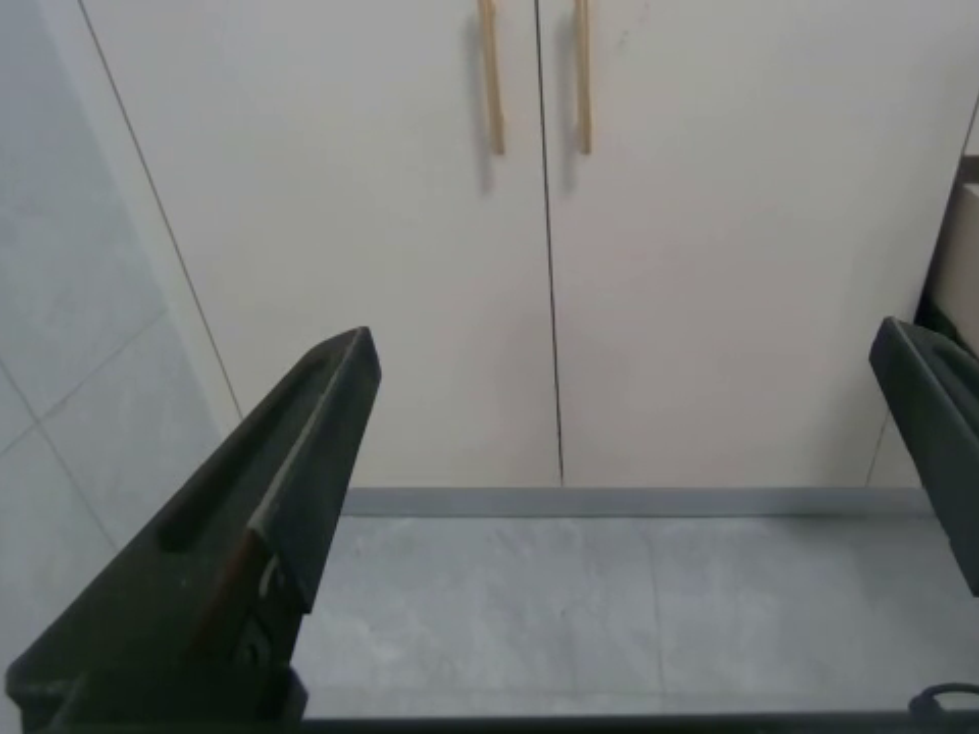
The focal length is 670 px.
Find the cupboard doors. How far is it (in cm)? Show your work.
Location: (539, 225)
Edge pixels: (178, 250), (544, 232)
Size in pixels = sqrt((544 - 178)^2 + (250 - 232)^2) = 366 px
Real size: about 39.5 cm
Depth = focal length * real size / size in pixels = 670 * 39.5 / 366 = 72.3 cm
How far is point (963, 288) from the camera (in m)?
0.692
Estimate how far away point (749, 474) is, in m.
0.909
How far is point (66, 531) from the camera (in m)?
0.609
